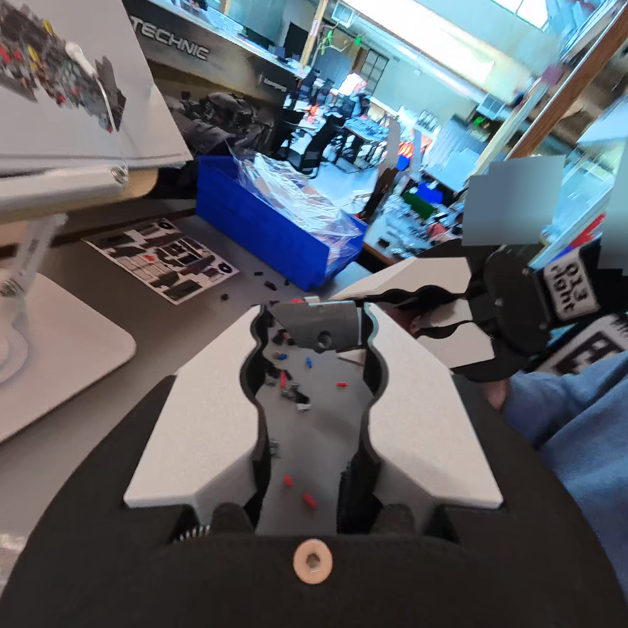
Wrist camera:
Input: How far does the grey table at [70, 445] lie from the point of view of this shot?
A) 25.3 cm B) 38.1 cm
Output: A) 25.3 cm
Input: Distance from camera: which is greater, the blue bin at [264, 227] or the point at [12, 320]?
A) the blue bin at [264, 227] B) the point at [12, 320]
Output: A) the blue bin at [264, 227]
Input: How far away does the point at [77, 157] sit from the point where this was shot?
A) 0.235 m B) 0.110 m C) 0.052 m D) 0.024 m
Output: A) 0.235 m
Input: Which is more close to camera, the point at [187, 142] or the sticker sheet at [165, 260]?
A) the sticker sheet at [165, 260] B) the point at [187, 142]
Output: A) the sticker sheet at [165, 260]
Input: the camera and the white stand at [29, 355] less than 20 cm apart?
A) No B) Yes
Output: A) No
